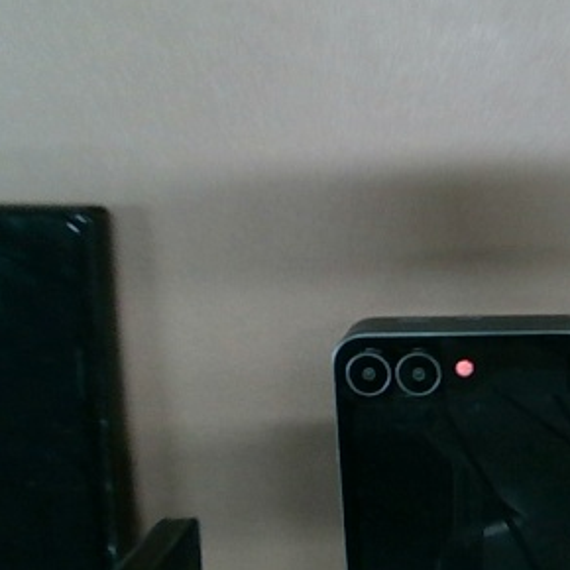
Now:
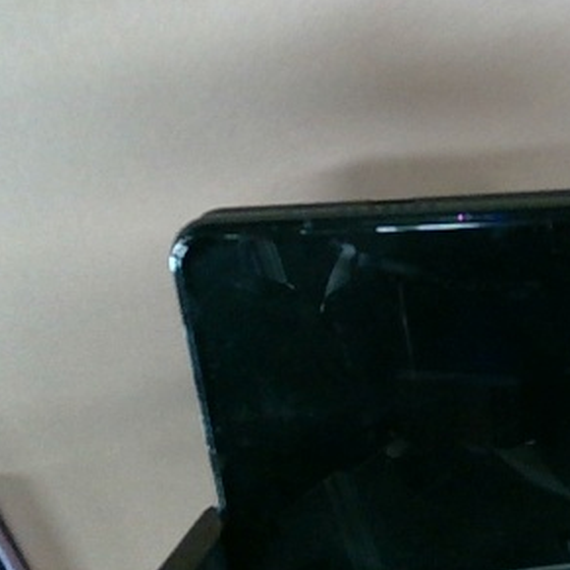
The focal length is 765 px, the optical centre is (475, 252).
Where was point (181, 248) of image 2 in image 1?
moved
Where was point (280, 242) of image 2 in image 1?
moved
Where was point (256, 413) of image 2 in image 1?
moved
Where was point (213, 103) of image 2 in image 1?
out of view
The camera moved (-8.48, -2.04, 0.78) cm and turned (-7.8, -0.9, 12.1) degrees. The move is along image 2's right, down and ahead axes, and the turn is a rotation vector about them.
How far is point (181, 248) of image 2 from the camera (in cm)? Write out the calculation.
Same point in image 1: it moved, so can't triangulate
Estimated depth ~ 12.3 cm
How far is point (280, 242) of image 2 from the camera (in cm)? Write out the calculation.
Same point in image 1: it moved, so can't triangulate
Estimated depth ~ 12.2 cm
